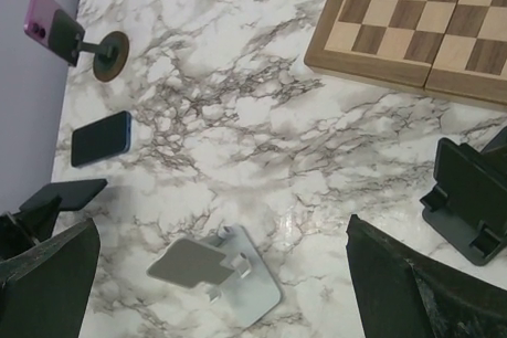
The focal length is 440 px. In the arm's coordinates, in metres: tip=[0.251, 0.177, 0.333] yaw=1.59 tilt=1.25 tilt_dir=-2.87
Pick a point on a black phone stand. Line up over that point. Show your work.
Black phone stand: at (493, 191)
Where the gripper would land: (438, 276)
Error right in the image ≈ 0.065 m
Error up in the image ≈ 0.048 m
Image right, in the arm's axes = (cos(yaw), sin(yaw)) = (cos(1.59), sin(1.59)) = (-0.019, 1.000)
Image up, in the arm's axes = (-sin(yaw), cos(yaw)) = (-1.000, -0.019)
Move = error right · image right + error up · image up = 0.065 · (-0.019, 1.000) + 0.048 · (-1.000, -0.019) = (-0.049, 0.064) m
New position = tip + move = (0.251, 0.177) + (-0.049, 0.064) = (0.202, 0.241) m
Distance to move = √((-0.049)² + 0.064²) = 0.081 m
Lined up before moving (within 0.02 m)? 0.081 ≥ 0.02, so no
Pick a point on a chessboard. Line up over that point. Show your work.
Chessboard: at (455, 1)
Where the gripper would land: (438, 276)
Error right in the image ≈ 0.057 m
Error up in the image ≈ 0.249 m
Image right, in the arm's axes = (cos(yaw), sin(yaw)) = (cos(1.59), sin(1.59)) = (-0.019, 1.000)
Image up, in the arm's axes = (-sin(yaw), cos(yaw)) = (-1.000, -0.019)
Move = error right · image right + error up · image up = 0.057 · (-0.019, 1.000) + 0.249 · (-1.000, -0.019) = (-0.250, 0.052) m
New position = tip + move = (0.251, 0.177) + (-0.250, 0.052) = (0.001, 0.229) m
Distance to move = √((-0.250)² + 0.052²) = 0.255 m
Lined up before moving (within 0.02 m)? 0.255 ≥ 0.02, so no
